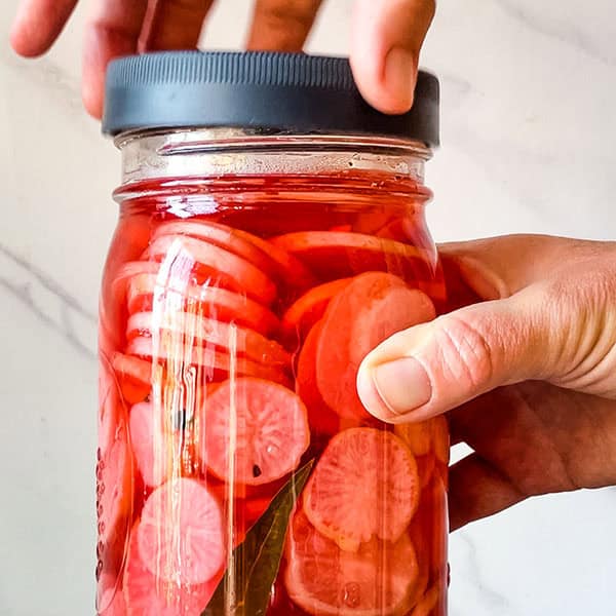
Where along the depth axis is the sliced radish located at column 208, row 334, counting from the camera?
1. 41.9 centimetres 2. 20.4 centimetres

1.

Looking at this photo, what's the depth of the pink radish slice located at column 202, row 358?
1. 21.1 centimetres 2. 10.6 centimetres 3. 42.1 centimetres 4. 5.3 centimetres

3.

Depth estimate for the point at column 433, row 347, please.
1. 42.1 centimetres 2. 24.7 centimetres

1.

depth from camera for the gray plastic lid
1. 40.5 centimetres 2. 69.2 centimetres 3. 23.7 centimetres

1.

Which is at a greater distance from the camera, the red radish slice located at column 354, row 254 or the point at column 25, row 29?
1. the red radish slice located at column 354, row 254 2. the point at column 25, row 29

2.

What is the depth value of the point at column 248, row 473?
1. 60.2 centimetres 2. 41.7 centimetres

2.

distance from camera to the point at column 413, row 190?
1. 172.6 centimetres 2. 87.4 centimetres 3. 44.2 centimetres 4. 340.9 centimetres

3.

